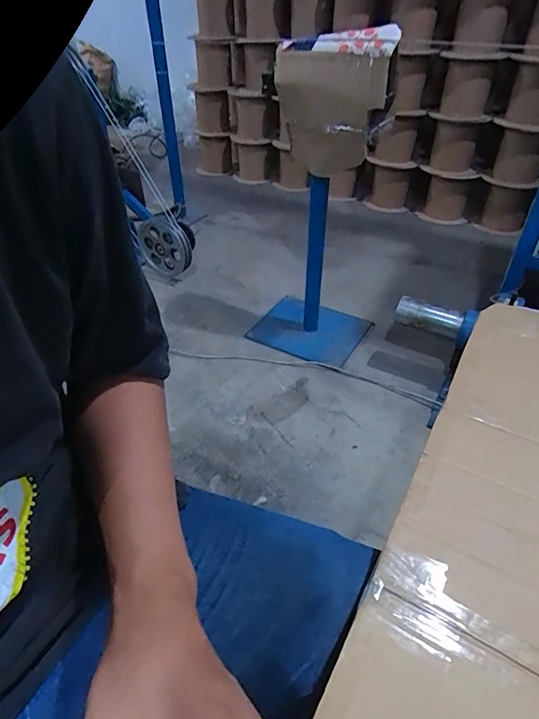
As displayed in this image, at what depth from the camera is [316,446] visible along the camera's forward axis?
4.899 feet

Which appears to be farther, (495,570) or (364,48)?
(364,48)

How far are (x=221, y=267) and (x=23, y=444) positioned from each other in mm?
2083

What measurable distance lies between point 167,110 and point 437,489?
2.46m

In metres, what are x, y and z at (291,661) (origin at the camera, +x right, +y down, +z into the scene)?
(0.020, 0.279, 0.408)

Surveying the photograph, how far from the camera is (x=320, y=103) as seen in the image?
1.28 m

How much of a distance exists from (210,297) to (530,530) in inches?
74.25

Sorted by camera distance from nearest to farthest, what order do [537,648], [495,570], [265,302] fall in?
[537,648]
[495,570]
[265,302]

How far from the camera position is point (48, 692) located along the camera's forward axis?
31.2 centimetres

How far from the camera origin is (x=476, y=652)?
391 millimetres

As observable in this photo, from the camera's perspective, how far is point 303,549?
1.489 feet

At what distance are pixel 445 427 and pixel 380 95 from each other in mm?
1001

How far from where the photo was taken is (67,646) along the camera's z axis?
0.33 meters

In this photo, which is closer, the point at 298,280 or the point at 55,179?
the point at 55,179

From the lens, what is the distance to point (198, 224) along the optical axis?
103.14 inches

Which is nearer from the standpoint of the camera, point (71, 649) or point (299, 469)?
point (71, 649)

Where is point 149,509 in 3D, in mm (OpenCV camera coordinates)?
(-84, 104, 308)

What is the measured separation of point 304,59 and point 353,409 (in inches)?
43.86

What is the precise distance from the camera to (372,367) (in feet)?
5.98

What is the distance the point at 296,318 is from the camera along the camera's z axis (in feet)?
6.53

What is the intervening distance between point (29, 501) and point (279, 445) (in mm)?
1205

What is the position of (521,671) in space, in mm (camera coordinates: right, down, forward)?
(216, 267, 379)

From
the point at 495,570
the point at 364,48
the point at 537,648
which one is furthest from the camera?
the point at 364,48
